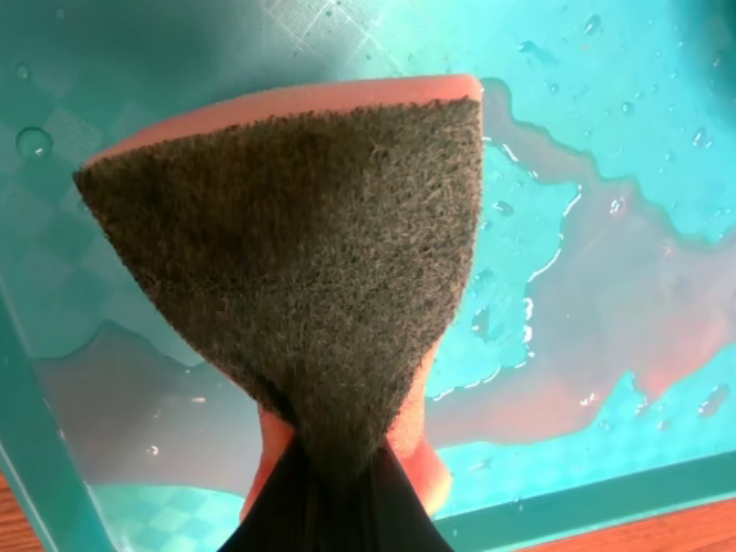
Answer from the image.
Query: What's the range from the camera to the sponge located at [302, 262], in centimeters? A rough figure will do.
Result: 7 cm
Query: Who's farther from the camera here, the point at [190, 414] or the point at [706, 308]?
Result: the point at [706, 308]
Query: Looking at this photo, is the point at [108, 100] farther from the camera than the point at [324, 446]? True or false?
Result: true
Query: Now determine: the point at [310, 322] or the point at [627, 264], which is farther from the camera?
Result: the point at [627, 264]
Query: Tell me how far it is between the point at [310, 322] and the sponge located at [302, 262]. (in centimeters) A rough figure will do.
Result: 1 cm
Query: Based on this photo, what's the distance between the point at [706, 308] and the point at [190, 414], in centimeters? A rough figure will do.
Result: 21 cm
Query: what depth is the point at [273, 330] at
(in centimeters) A rough figure will do.
Result: 7 cm
Query: How far apart, point to point, are the point at [273, 330] and the point at [324, 446], in centimeters? A rough figure will do.
Result: 2 cm
